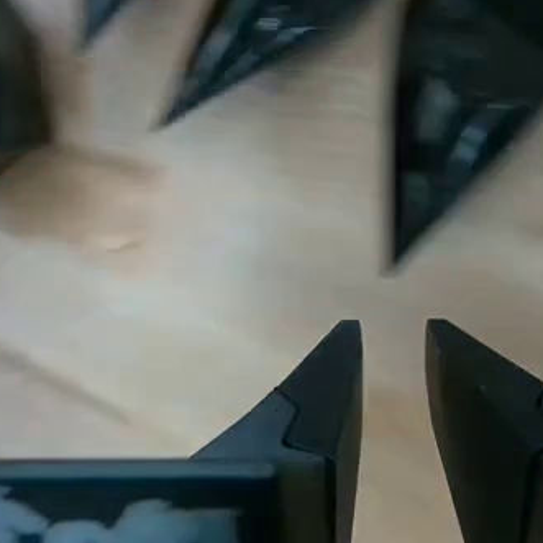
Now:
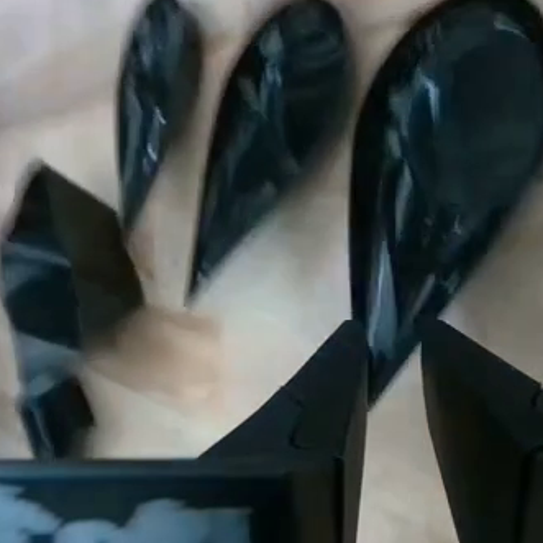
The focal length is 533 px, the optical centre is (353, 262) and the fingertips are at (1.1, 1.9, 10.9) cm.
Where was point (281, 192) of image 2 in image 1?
[296, 44]
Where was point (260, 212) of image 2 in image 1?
[261, 61]
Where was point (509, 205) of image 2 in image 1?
[532, 107]
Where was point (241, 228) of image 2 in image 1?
[236, 75]
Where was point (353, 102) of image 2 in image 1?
out of view
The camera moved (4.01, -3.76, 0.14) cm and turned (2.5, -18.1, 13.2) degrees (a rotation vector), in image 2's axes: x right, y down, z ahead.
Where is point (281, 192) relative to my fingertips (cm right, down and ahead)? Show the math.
Same point in image 1: (296, 44)
Lens distortion: small
With the camera's turn undone = (296, 44) rotated by (-2.5, 18.1, -13.2) degrees = (419, 69)
Disparity in x = 419 − 281 = 138 px
Pixels from centre = 419 − 353 = 66 px
Depth = (focal length × move right − pixels from centre × move ahead) ÷ disparity = (533 × 4.01 − 66 × 0.14) ÷ 138 = (2137.33 − 9.24) ÷ 138 = 2128.09 ÷ 138 = 15.4 cm
Right of the camera = (x − centre x) × depth ÷ focal length = (281 − 353) × 15.4 ÷ 533 = -2.1 cm
Down from the camera = (y − centre y) × depth ÷ focal length = (192 − 262) × 15.4 ÷ 533 = -2.0 cm
Offset = (right, down, depth) − fingertips = (-2.1, -2.0, 15.4) − (1.1, 1.9, 10.9) = (-3.2, -3.9, 4.5) cm
If I closed now, would that point be between the fingertips? no
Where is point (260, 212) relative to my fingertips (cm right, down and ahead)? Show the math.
Same point in image 1: (261, 61)
Lens distortion: small
With the camera's turn undone = (261, 61) rotated by (-2.5, 18.1, -13.2) degrees = (390, 96)
Disparity in x = 390 − 260 = 130 px
Pixels from centre = 390 − 353 = 37 px
Depth = (focal length × move right − pixels from centre × move ahead) ÷ disparity = (533 × 4.01 − 37 × 0.14) ÷ 130 = (2137.33 − 5.18) ÷ 130 = 2132.15 ÷ 130 = 16.4 cm
Right of the camera = (x − centre x) × depth ÷ focal length = (260 − 353) × 16.4 ÷ 533 = -2.9 cm
Down from the camera = (y − centre y) × depth ÷ focal length = (212 − 262) × 16.4 ÷ 533 = -1.5 cm
Offset = (right, down, depth) − fingertips = (-2.9, -1.5, 16.4) − (1.1, 1.9, 10.9) = (-4.0, -3.4, 5.5) cm
If I closed now, would that point be between the fingertips? no
